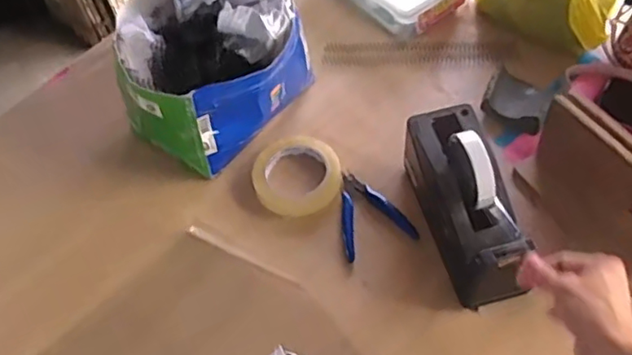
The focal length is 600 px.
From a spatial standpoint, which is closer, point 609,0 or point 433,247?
point 433,247

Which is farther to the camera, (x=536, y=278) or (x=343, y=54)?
(x=343, y=54)

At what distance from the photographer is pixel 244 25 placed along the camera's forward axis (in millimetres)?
710

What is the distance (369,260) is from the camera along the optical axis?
0.684m

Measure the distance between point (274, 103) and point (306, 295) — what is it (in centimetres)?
24.8

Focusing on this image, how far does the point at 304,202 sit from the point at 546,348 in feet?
1.025

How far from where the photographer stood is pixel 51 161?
0.812 metres

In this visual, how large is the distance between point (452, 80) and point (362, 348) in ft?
1.332

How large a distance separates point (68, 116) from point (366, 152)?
42.3 centimetres

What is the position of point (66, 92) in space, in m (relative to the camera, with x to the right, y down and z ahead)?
(-0.361, -0.123, 0.867)

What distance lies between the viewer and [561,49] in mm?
847

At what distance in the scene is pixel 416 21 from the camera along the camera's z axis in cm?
88.3

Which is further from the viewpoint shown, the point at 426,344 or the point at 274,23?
the point at 274,23

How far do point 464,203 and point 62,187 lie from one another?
0.519 metres

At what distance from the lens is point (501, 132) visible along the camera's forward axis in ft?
2.602

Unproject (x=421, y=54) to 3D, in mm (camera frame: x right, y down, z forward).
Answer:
(154, -179, 874)

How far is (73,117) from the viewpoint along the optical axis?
0.846 meters

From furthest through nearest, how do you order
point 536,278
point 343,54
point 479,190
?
point 343,54, point 479,190, point 536,278

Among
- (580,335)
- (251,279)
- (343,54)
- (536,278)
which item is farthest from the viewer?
(343,54)

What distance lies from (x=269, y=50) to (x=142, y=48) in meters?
0.161

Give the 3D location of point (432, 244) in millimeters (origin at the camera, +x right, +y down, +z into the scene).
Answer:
(133, 77, 685)

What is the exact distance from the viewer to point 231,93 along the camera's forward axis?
68.8cm

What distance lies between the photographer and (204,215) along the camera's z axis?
74.1 cm
